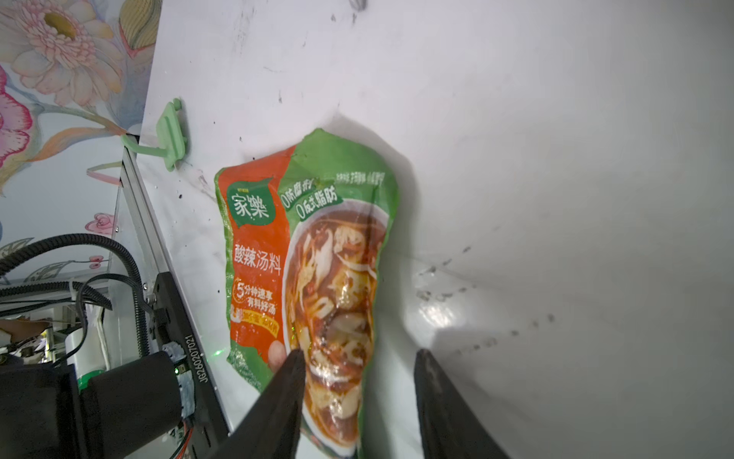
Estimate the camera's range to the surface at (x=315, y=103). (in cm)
Somewhere near 13.0 centimeters.
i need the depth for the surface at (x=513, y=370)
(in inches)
About 3.1 inches from the camera.
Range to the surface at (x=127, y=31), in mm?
Estimated at 296 millimeters.
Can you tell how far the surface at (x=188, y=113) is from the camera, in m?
It's roughly 0.226 meters from the lens.
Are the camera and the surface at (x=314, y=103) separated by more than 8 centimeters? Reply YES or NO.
YES
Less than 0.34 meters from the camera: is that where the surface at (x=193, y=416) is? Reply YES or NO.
YES
